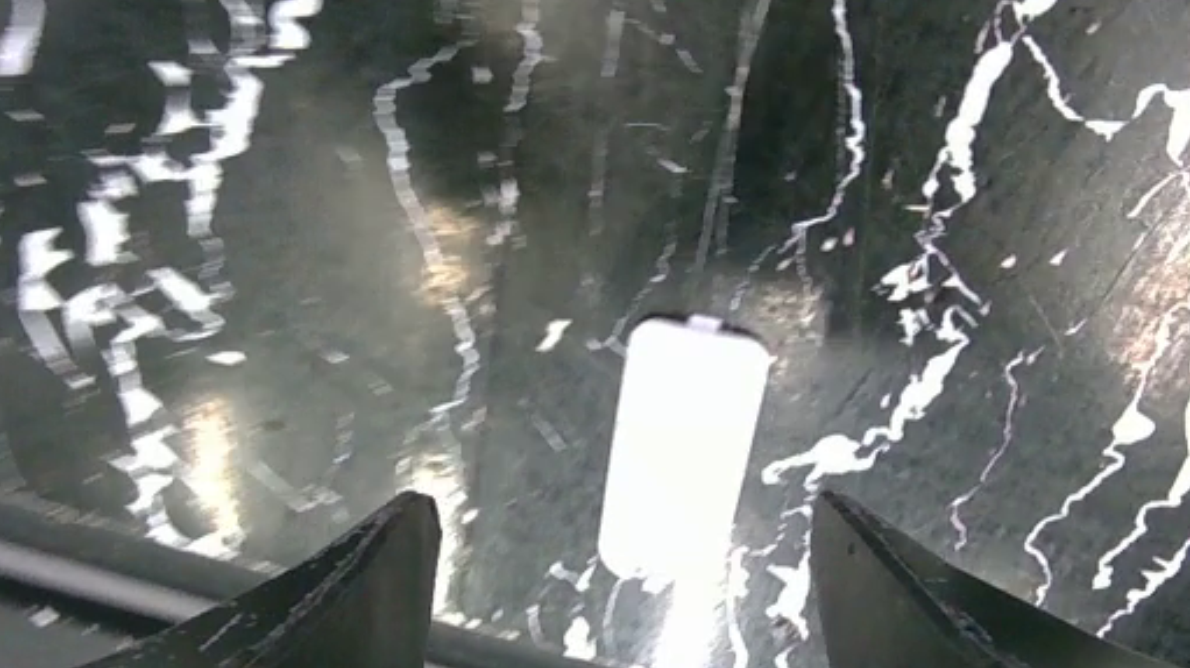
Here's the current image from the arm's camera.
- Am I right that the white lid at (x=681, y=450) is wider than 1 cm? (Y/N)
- Y
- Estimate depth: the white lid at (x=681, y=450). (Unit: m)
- About 0.196 m.
